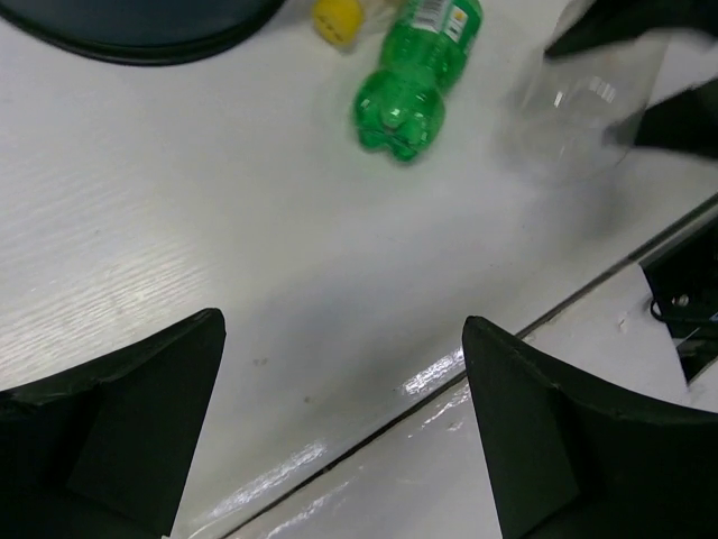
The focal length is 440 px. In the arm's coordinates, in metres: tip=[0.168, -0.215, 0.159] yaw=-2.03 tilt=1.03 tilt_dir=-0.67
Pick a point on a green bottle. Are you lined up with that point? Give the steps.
Green bottle: at (415, 67)
Where the gripper would land if lowered straight down: (278, 322)
Error right in the picture ≈ 0.073 m
Error up in the picture ≈ 0.159 m
Picture right, in the arm's axes = (cos(yaw), sin(yaw)) = (cos(-2.03), sin(-2.03)) = (-0.443, -0.896)
Picture up, in the arm's axes = (-sin(yaw), cos(yaw)) = (0.896, -0.443)
Move = error right * picture right + error up * picture up = 0.073 * (-0.443, -0.896) + 0.159 * (0.896, -0.443) = (0.110, -0.136) m
New position = tip + move = (0.168, -0.215) + (0.110, -0.136) = (0.278, -0.351) m
Length of the move = sqrt(0.110^2 + (-0.136)^2) = 0.175 m
Lined up (within 0.02 m)? 0.175 >= 0.02, so no
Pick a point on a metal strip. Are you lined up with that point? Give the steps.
Metal strip: at (539, 326)
Where the gripper would land if lowered straight down: (278, 322)
Error right in the picture ≈ 0.205 m
Error up in the picture ≈ -0.001 m
Picture right, in the arm's axes = (cos(yaw), sin(yaw)) = (cos(-2.03), sin(-2.03)) = (-0.443, -0.896)
Picture up, in the arm's axes = (-sin(yaw), cos(yaw)) = (0.896, -0.443)
Move = error right * picture right + error up * picture up = 0.205 * (-0.443, -0.896) + (-0.001) * (0.896, -0.443) = (-0.092, -0.183) m
New position = tip + move = (0.168, -0.215) + (-0.092, -0.183) = (0.076, -0.398) m
Length of the move = sqrt((-0.092)^2 + (-0.183)^2) = 0.205 m
Lined up (within 0.02 m)? 0.205 >= 0.02, so no
